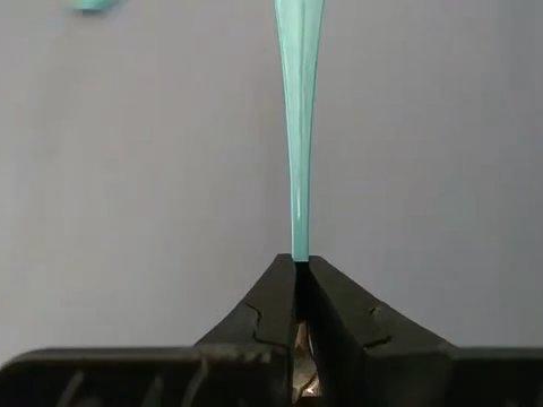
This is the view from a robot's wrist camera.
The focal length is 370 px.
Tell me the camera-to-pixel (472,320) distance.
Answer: About 17.8 cm
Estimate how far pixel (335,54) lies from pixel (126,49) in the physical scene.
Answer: About 11.2 cm
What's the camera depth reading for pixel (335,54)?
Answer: About 19.3 cm
